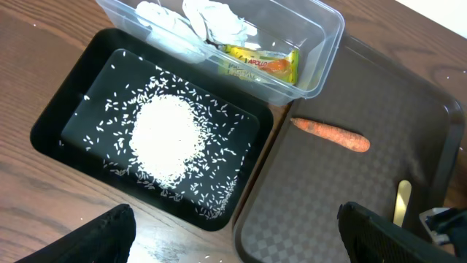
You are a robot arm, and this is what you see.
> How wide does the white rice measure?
Approx. 9.9 cm.
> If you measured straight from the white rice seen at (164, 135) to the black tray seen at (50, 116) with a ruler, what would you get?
Approx. 14.3 cm.
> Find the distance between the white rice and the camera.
Approx. 34.6 cm.
